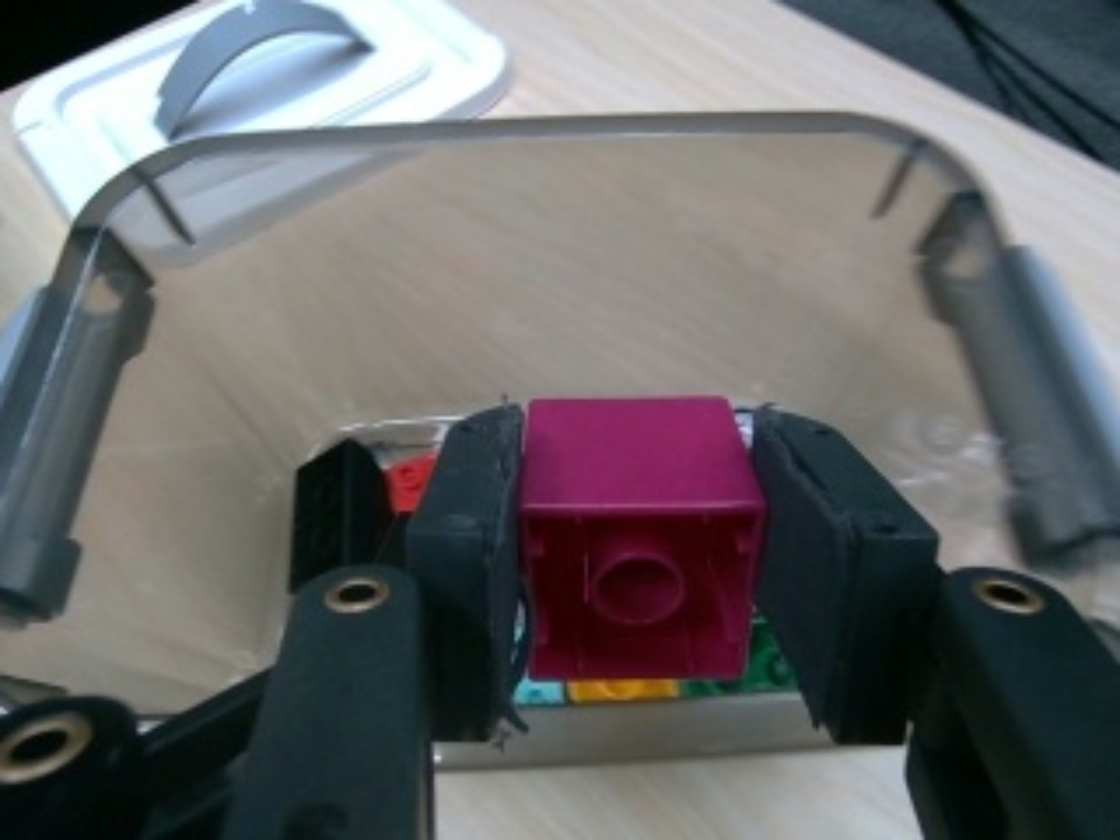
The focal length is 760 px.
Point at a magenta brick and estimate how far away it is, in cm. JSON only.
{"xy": [642, 498], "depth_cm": 9.2}
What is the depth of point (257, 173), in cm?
21.7
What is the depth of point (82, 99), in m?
0.415
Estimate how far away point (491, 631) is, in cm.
7.4
